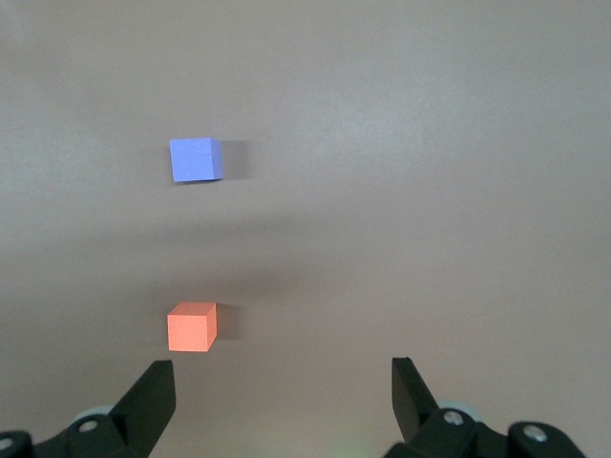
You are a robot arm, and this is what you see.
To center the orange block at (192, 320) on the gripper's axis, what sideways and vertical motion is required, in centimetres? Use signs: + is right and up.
-16.4, -12.6
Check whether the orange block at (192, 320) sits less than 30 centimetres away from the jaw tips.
No
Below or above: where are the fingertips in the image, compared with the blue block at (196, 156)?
Below
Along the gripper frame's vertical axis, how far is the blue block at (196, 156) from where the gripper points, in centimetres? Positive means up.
12.2
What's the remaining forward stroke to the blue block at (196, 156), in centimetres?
38.3
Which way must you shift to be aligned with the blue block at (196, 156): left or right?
left
